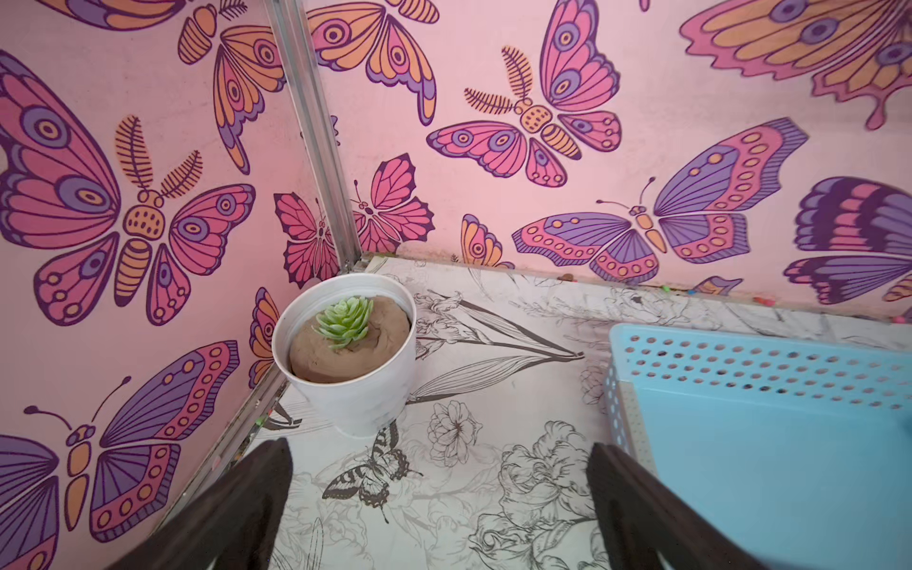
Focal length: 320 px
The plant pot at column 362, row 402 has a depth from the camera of twenty-seven centimetres.
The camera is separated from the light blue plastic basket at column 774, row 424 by thirty-one centimetres.
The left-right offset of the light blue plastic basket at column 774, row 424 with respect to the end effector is thirty-three centimetres right.
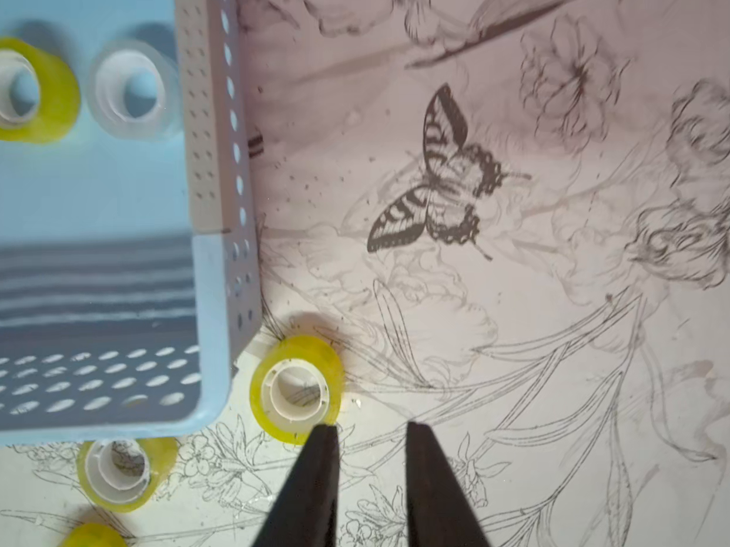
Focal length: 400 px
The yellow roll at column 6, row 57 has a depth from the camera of twenty centimetres.
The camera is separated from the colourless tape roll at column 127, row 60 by twenty centimetres.
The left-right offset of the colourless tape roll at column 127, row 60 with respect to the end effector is thirteen centimetres left.
